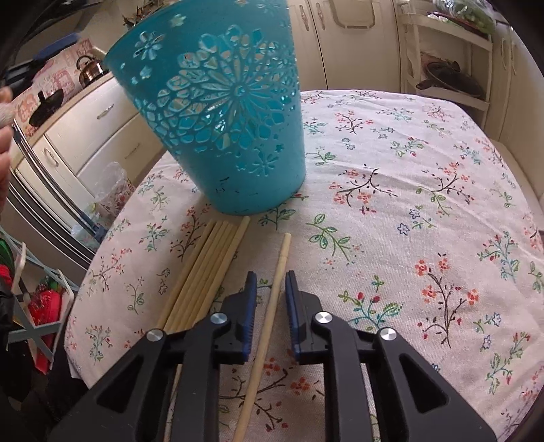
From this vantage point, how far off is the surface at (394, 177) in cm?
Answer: 15.7
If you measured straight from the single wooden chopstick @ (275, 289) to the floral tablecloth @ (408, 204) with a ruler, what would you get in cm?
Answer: 11.9
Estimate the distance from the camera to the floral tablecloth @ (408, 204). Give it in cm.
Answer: 13.8
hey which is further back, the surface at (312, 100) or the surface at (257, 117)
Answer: surface at (312, 100)
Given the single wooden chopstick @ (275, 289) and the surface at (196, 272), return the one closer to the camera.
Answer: single wooden chopstick @ (275, 289)
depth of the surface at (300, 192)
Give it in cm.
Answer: 17.3
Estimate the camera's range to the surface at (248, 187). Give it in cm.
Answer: 14.8
